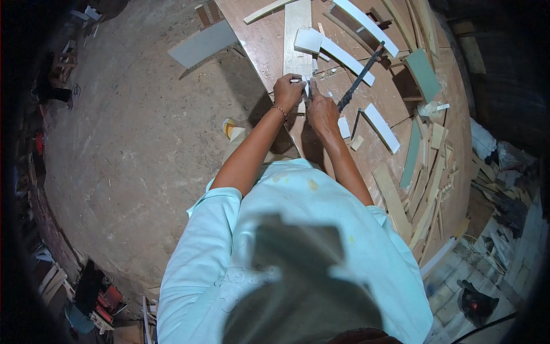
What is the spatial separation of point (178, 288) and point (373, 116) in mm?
608

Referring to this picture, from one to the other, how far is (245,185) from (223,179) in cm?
3.9

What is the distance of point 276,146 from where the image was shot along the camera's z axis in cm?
118.2

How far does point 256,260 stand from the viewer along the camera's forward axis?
6.73 inches

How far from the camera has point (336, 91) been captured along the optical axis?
45.8cm

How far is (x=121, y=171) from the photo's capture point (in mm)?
1057

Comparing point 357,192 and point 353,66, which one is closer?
point 357,192

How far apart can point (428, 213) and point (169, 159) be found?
172.8 centimetres

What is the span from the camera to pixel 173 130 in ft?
3.533

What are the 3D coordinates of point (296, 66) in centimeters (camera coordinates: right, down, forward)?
(3.1, -29.8, 40.5)

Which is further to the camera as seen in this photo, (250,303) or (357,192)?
(357,192)

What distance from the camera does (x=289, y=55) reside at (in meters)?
0.392

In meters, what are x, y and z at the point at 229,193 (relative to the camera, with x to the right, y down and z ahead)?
(-0.081, 0.023, 0.249)

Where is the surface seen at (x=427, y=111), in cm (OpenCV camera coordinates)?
(55.2, -25.7, 47.6)

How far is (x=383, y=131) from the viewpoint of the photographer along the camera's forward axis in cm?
50.2

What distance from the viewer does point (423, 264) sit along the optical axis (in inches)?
35.30

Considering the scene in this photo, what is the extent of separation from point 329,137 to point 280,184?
0.435 feet

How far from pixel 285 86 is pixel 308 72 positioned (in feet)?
0.432

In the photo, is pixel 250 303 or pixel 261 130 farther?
pixel 261 130

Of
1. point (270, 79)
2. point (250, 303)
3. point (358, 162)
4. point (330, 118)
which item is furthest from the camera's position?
point (358, 162)

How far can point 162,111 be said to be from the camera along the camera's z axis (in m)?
1.023

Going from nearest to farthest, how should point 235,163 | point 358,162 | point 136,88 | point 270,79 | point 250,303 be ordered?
point 250,303, point 235,163, point 270,79, point 358,162, point 136,88

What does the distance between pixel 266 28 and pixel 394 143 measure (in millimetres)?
559
